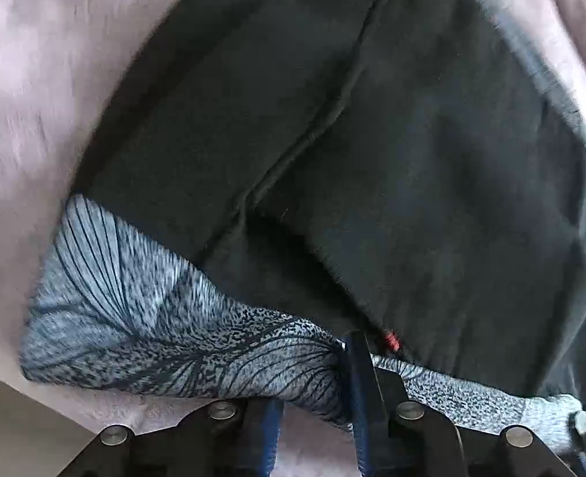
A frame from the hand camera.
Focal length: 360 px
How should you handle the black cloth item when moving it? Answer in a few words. Pinch an edge and lift gently
How far into the scene is the surface at (52,226), counting from the camera? roughly 8.6 cm
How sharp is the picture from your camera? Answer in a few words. Somewhat soft and blurry
From the camera's point of view, is the surface at (455,322) or the surface at (200,247) farther away? the surface at (455,322)
Tell me the distance from the viewpoint to the surface at (457,260). roughly 13.4 cm
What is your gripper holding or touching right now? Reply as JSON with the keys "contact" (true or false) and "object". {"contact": true, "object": "patterned edge of a dark garment"}
Estimate depth: the small red tag @ (390,340). roughly 12.4 cm
